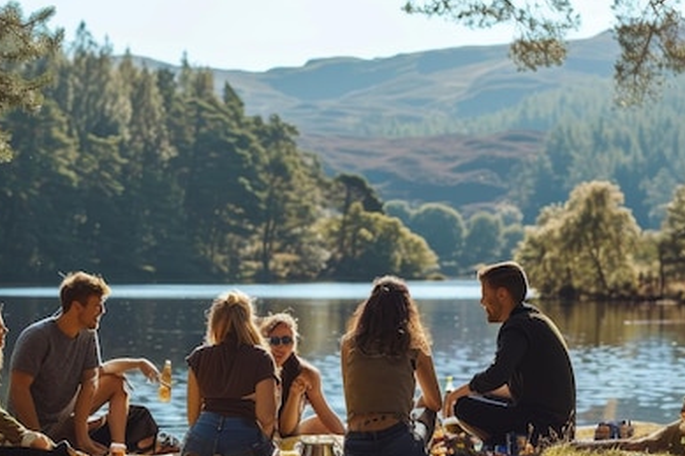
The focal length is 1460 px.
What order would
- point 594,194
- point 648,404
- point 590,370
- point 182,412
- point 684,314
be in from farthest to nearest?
point 594,194 > point 684,314 > point 590,370 > point 648,404 > point 182,412

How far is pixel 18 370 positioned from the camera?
29.1 ft

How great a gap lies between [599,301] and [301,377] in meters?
49.6

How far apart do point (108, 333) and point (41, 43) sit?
2797 centimetres

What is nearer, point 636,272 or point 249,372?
point 249,372

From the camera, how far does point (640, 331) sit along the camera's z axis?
3886cm

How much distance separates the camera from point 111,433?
9293 millimetres

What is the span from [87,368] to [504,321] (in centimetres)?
263

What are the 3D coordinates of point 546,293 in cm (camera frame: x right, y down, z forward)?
(837, 267, 5975)

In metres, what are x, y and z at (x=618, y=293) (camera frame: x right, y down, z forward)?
(11.01, 2.60, 58.10)

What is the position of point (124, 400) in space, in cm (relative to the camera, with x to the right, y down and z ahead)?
(-140, 110, 928)

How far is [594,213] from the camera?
188ft

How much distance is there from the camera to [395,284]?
7.81 metres

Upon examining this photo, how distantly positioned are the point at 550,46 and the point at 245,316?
560cm

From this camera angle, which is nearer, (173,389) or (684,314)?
(173,389)

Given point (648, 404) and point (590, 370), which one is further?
point (590, 370)

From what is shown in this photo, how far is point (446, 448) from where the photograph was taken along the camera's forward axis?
27.7ft

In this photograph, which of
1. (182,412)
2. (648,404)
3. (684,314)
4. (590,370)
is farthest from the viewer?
(684,314)

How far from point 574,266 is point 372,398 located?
51.3 meters

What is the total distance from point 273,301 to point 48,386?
50.3 meters

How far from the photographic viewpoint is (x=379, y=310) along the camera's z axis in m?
7.82

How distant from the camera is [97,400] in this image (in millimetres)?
9213

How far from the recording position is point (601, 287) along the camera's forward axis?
191 ft
